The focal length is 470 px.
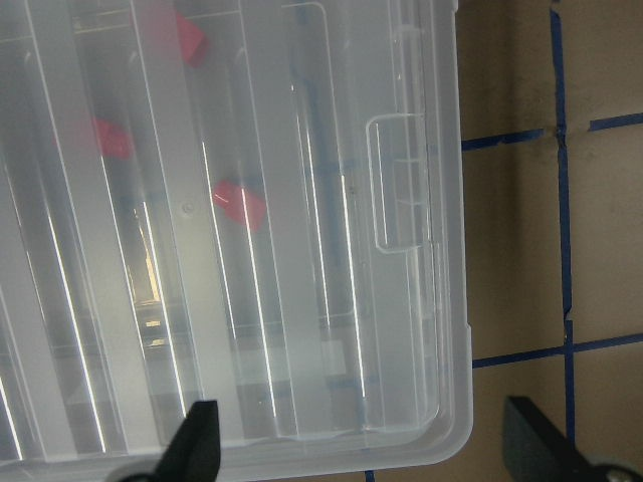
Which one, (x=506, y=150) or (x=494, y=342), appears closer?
(x=506, y=150)

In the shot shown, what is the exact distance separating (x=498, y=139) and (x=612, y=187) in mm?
131

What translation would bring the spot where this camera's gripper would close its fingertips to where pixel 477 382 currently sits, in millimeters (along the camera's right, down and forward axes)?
(161, 101, 364)

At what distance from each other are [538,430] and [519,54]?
1.375 ft

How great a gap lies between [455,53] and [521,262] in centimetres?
28.1

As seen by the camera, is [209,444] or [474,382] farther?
[474,382]

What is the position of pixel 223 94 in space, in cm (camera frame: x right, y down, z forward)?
(-7.8, -11.4, 36.5)

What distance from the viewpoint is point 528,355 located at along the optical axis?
0.519m

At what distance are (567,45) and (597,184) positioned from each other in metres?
0.141

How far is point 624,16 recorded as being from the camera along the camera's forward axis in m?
0.441

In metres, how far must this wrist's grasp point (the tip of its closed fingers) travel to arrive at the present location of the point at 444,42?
0.224

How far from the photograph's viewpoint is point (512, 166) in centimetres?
47.2

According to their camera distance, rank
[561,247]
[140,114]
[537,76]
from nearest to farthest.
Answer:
1. [140,114]
2. [537,76]
3. [561,247]

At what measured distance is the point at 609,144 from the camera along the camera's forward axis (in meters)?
0.468

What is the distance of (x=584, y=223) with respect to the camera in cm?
48.6

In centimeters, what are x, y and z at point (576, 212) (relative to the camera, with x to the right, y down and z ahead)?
(26.2, -3.0, 48.4)

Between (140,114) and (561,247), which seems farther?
(561,247)

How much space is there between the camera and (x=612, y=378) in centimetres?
52.8

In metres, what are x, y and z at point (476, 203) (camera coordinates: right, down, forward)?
(0.157, -0.039, 0.479)

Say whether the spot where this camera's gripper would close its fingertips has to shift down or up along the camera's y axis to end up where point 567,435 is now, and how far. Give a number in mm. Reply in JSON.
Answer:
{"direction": "down", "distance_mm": 169}

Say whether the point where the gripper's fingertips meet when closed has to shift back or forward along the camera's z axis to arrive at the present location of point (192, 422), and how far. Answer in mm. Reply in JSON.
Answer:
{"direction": "back", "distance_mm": 30}

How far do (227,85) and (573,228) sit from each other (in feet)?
1.225

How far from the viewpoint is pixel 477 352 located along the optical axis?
1.694 feet

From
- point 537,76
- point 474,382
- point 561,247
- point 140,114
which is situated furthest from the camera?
point 474,382

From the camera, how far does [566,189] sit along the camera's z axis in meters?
0.478

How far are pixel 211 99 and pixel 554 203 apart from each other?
35.2 centimetres

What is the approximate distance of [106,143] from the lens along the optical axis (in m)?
0.365
